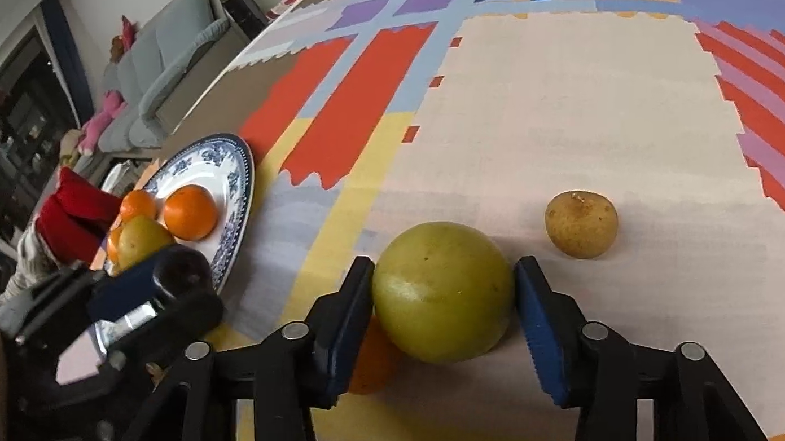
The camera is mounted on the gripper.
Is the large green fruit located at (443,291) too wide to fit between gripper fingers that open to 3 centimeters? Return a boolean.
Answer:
True
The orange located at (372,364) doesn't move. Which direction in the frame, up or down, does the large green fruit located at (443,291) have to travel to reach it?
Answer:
down
